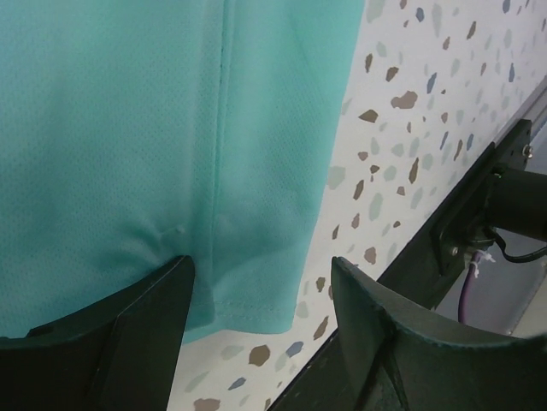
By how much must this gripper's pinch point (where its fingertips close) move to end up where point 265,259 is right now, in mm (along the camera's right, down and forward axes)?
(1, 1, 21)

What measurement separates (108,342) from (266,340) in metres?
0.147

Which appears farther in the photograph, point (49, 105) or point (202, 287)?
point (202, 287)

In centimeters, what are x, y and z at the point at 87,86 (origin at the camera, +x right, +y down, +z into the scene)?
(-6.1, -3.9, 10.6)

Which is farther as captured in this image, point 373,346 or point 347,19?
point 347,19

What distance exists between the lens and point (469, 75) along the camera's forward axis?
274 millimetres

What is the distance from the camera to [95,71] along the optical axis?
106mm

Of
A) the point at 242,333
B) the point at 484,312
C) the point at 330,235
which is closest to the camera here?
the point at 242,333

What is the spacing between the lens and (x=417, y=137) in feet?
0.820

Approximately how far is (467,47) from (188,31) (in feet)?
0.774

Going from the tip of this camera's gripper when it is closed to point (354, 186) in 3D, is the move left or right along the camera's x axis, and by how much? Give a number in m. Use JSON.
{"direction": "right", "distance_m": 0.057}

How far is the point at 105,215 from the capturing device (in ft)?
0.398

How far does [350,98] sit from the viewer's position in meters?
0.191

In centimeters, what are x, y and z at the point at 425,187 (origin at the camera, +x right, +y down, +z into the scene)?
(12.4, -1.8, 28.1)

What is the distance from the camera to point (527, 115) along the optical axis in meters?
0.388

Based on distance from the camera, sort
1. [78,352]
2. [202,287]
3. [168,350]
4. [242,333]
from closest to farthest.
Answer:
[78,352] → [168,350] → [202,287] → [242,333]

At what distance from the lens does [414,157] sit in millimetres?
255

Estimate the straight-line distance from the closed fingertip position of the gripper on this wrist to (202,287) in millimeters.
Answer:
31

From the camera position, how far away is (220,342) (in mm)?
182

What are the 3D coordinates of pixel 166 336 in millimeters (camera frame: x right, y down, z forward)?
(-38, 43, 111)

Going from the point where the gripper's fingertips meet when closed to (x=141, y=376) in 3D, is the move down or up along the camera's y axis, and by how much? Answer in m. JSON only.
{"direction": "down", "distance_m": 0.022}

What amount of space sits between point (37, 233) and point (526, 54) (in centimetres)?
43.3

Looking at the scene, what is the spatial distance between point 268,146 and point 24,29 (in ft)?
0.307

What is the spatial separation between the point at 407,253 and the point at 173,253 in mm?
216

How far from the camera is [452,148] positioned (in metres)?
0.293

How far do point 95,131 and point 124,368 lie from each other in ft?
0.249

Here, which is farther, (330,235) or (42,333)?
(330,235)
